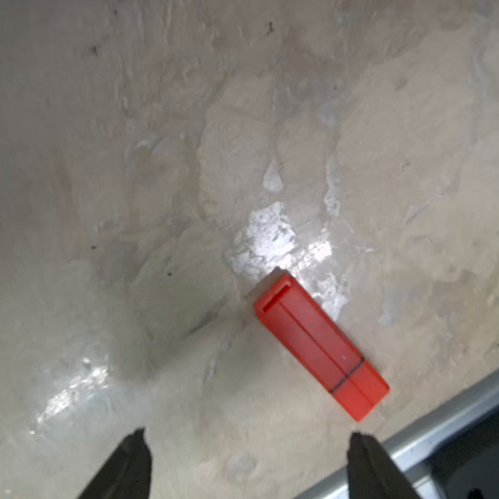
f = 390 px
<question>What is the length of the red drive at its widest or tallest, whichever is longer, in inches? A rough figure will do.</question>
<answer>Maybe 2 inches.</answer>
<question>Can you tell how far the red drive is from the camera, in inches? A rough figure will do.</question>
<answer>5 inches or so.</answer>
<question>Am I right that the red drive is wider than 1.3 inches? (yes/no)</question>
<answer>no</answer>
